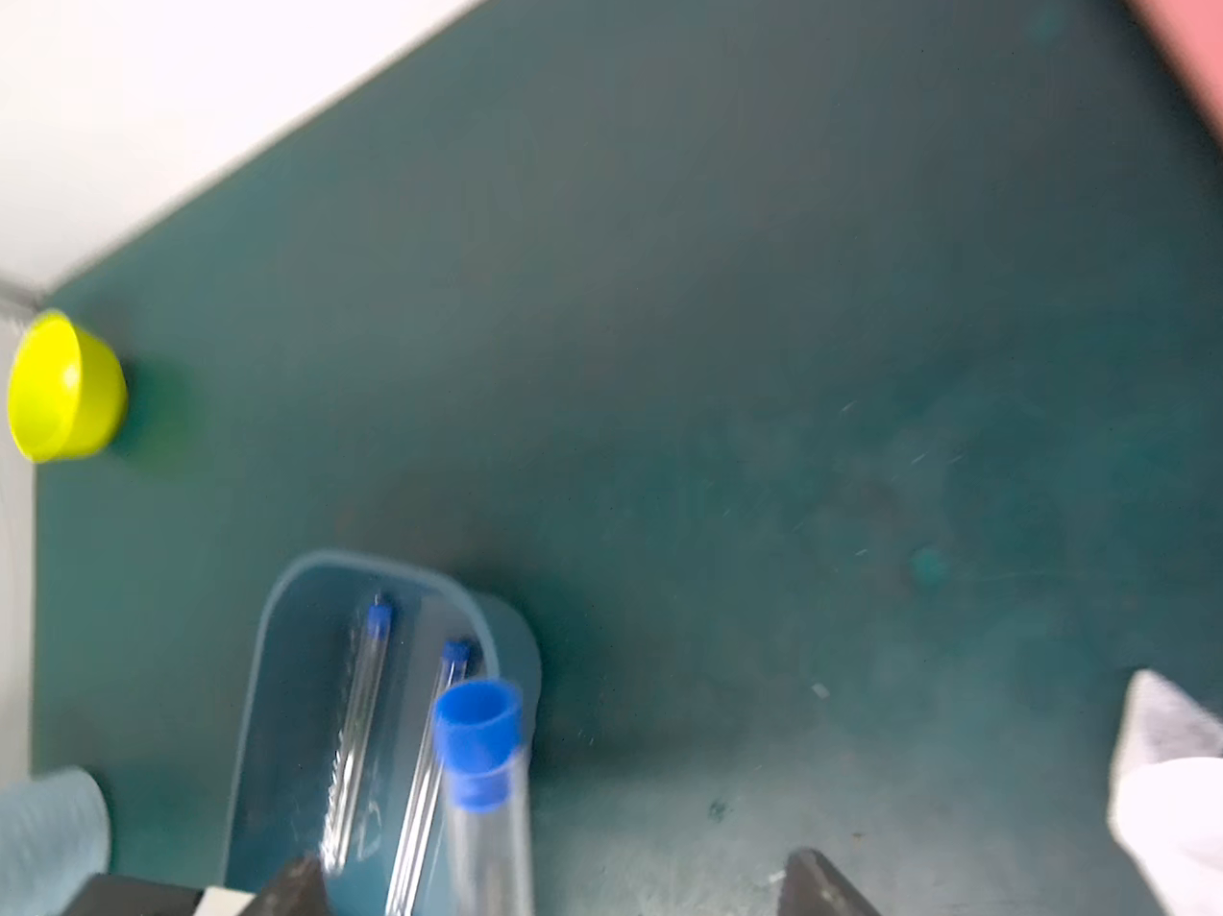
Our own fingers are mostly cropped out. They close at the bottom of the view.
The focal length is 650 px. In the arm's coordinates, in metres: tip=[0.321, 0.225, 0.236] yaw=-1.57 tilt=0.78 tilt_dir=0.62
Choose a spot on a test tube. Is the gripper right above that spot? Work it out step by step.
Test tube: at (379, 619)
Going straight down, the gripper lands at: (793, 721)
Gap right in the picture ≈ -0.240 m
Gap up in the picture ≈ 0.042 m
Picture right, in the arm's axes = (cos(yaw), sin(yaw)) = (cos(-1.57), sin(-1.57)) = (0.001, -1.000)
Picture up, in the arm's axes = (-sin(yaw), cos(yaw)) = (1.000, 0.001)
Move = gap right × picture right + gap up × picture up = -0.240 × (0.001, -1.000) + 0.042 × (1.000, 0.001) = (0.042, 0.240) m
New position = tip + move = (0.321, 0.225) + (0.042, 0.240) = (0.363, 0.465) m
Length of the move = √(0.042² + 0.240²) = 0.244 m
Lined up (within 0.02 m)? 0.244 ≥ 0.02, so no
